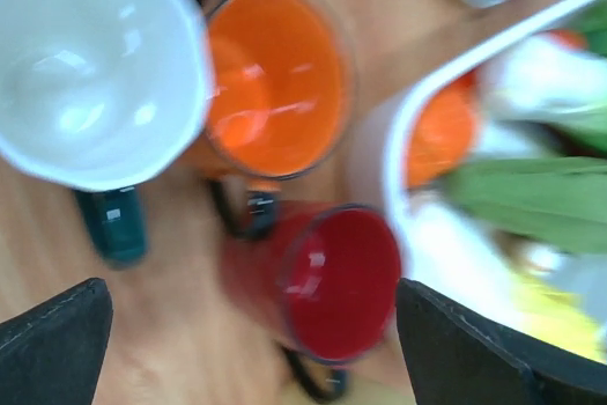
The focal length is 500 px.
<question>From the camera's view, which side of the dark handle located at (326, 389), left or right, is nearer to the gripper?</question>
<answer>left</answer>
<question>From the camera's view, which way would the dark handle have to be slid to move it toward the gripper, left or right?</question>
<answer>left</answer>
